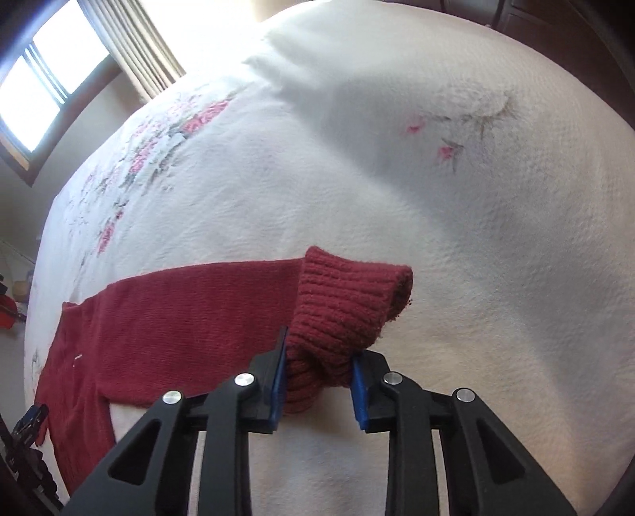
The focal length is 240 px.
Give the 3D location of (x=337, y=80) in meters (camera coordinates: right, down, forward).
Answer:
(0.022, -0.208, 0.207)

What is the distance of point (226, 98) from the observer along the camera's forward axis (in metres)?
0.39

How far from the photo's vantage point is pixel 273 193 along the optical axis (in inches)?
8.94

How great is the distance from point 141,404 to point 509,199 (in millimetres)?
362

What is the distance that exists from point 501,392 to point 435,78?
0.24 metres

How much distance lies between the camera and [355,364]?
0.278 ft

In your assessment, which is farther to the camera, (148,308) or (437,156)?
(148,308)

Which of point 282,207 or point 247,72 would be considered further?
point 247,72

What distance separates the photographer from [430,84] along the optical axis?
14.4 centimetres

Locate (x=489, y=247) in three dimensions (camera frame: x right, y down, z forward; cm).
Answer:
(11.5, -1.5, 13.3)

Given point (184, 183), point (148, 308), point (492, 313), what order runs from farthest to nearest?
point (184, 183) → point (148, 308) → point (492, 313)

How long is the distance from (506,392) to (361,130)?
24.4cm

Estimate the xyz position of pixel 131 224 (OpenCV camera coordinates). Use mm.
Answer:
(-303, -74, 304)

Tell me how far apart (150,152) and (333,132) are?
1.581 feet

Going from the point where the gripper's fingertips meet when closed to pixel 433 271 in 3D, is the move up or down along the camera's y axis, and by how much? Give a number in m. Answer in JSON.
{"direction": "up", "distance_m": 0.036}

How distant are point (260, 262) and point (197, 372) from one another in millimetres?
109

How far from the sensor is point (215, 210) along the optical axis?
0.24 meters

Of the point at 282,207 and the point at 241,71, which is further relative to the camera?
the point at 241,71

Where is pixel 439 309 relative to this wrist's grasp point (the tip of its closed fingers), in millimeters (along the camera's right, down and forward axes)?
(77, -11, 14)

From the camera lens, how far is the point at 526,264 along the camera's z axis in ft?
0.37

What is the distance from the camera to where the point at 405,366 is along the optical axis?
13.7 centimetres

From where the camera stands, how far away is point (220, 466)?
39 millimetres

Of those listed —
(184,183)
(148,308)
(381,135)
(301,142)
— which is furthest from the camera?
(184,183)

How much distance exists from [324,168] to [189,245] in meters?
0.16

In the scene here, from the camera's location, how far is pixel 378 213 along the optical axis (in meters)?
0.18

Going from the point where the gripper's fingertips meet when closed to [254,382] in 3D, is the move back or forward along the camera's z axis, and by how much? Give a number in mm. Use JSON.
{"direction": "back", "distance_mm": 59}

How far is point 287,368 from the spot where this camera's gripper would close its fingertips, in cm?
4.1
